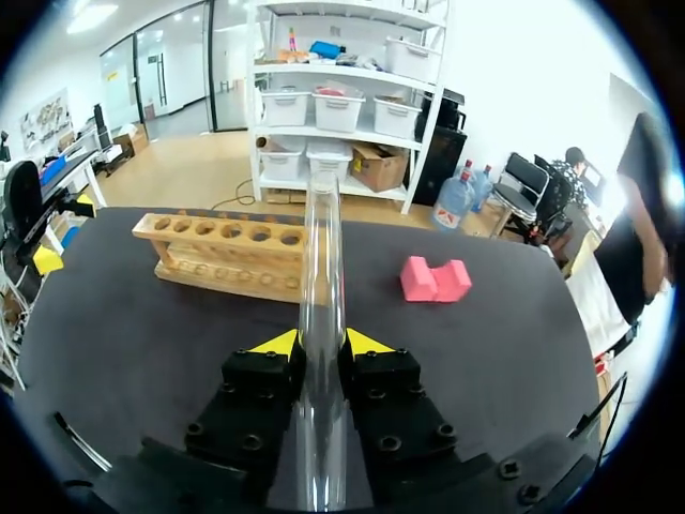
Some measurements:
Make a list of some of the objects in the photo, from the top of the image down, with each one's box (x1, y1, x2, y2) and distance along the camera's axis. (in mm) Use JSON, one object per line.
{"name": "white storage shelf", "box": [255, 64, 435, 93], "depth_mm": 978}
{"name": "clear plastic storage bin", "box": [261, 89, 311, 126], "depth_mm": 1140}
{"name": "clear plastic storage bin", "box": [313, 93, 365, 133], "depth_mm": 1134}
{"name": "clear plastic storage bin", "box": [375, 96, 421, 140], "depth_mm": 1184}
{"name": "white storage shelf", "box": [255, 112, 422, 150], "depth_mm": 1264}
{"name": "clear plastic storage bin", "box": [260, 138, 305, 180], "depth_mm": 1427}
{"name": "clear plastic storage bin", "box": [307, 140, 353, 182], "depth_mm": 1402}
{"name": "cardboard box", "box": [352, 143, 409, 193], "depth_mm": 1409}
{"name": "blue water bottle", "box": [432, 161, 474, 231], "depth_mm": 1371}
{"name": "blue water bottle", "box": [472, 165, 492, 213], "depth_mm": 1609}
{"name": "white storage shelf", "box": [260, 167, 407, 201], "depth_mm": 1572}
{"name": "wooden test tube rack", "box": [133, 214, 305, 303], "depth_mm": 247}
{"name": "pink foam block", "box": [400, 256, 438, 302], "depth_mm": 241}
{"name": "pink foam block", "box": [430, 260, 472, 303], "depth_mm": 251}

